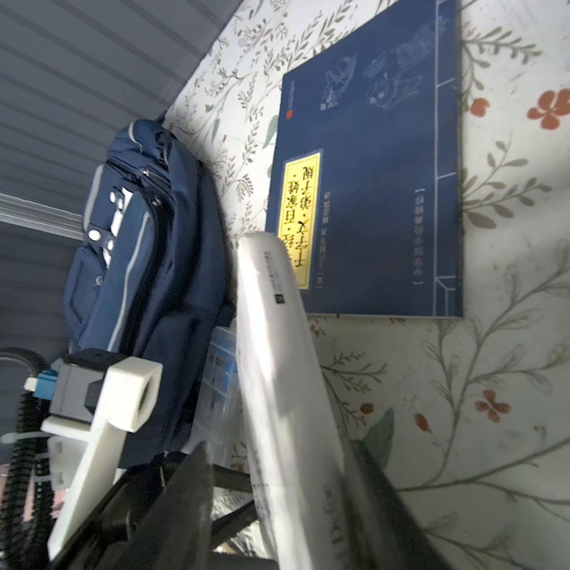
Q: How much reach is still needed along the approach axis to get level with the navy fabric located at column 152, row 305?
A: 180 millimetres
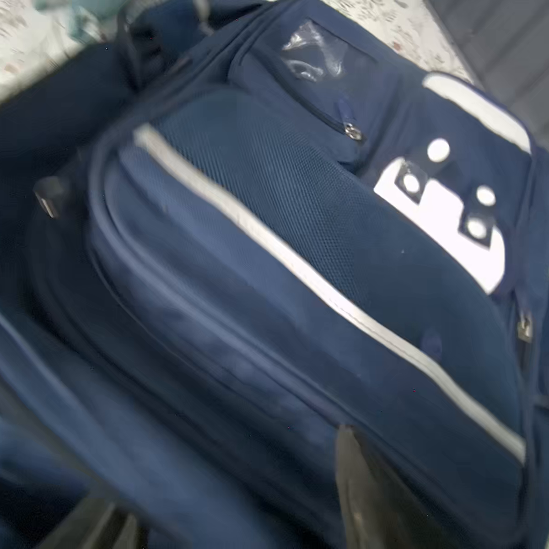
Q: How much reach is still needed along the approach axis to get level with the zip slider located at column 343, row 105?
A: 220 millimetres
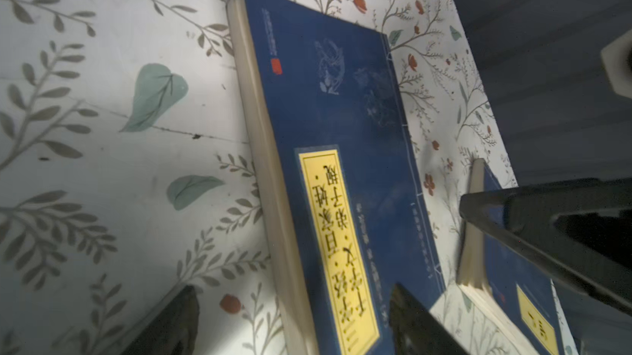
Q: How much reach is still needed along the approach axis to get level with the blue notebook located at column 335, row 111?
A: 80 millimetres
